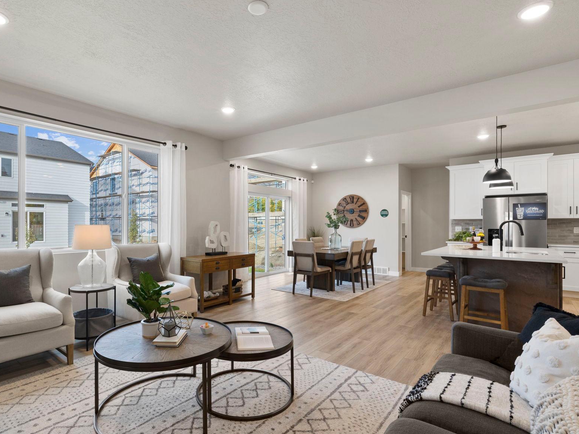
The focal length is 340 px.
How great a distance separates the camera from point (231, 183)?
5.94 metres

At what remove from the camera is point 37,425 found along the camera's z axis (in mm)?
1826

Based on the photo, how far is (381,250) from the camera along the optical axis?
827cm

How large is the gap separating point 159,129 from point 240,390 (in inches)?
148

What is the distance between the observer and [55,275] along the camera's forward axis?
3.47 metres

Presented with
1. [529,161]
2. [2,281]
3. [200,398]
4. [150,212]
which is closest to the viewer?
[200,398]

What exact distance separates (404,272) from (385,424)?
6.91 m

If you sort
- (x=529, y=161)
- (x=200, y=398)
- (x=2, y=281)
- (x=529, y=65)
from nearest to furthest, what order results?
(x=200, y=398) → (x=2, y=281) → (x=529, y=65) → (x=529, y=161)

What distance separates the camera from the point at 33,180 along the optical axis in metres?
3.43

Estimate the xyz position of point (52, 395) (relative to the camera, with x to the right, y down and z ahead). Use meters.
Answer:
(-1.69, 1.27, 2.17)

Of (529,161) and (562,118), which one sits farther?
(529,161)

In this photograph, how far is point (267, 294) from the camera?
573 cm

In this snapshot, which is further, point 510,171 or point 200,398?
point 510,171

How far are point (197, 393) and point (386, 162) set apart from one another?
270 inches

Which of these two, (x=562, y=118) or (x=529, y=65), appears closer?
(x=529, y=65)

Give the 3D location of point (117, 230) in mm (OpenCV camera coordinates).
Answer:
(-2303, 182, 4245)

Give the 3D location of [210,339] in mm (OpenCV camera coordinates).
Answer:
(-518, 796, 2117)

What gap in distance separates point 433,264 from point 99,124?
7.67m

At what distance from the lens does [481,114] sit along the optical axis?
142 inches

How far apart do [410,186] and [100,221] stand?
7349 mm

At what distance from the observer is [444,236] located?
8.58 meters

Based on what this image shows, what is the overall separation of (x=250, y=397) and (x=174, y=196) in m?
3.21

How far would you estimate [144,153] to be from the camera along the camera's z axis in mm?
4646
